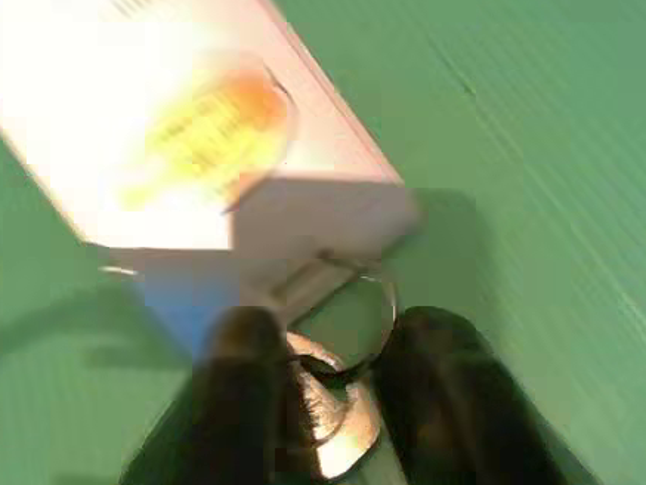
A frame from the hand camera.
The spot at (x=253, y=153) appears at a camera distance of 0.108m.
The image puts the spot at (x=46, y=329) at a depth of 0.127m.
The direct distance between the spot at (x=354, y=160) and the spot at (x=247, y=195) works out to 0.021m.
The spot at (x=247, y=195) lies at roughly 0.113m from the camera.
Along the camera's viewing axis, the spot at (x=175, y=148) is 0.109m out.
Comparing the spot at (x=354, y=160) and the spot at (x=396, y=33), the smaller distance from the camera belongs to the spot at (x=354, y=160).
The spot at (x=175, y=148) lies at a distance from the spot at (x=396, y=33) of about 0.061m.
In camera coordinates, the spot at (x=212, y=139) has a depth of 0.109m.
